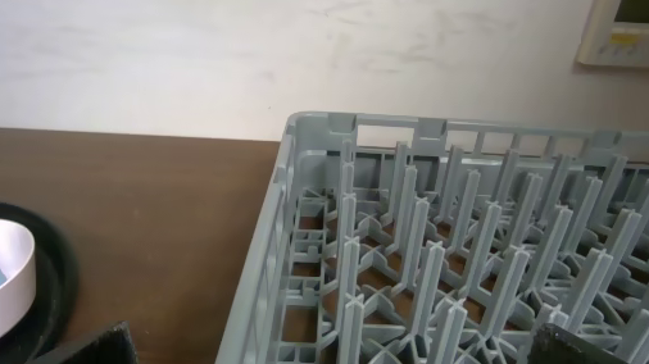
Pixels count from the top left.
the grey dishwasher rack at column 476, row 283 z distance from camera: 336 mm
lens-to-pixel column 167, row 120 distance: 609 mm
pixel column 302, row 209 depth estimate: 433 mm
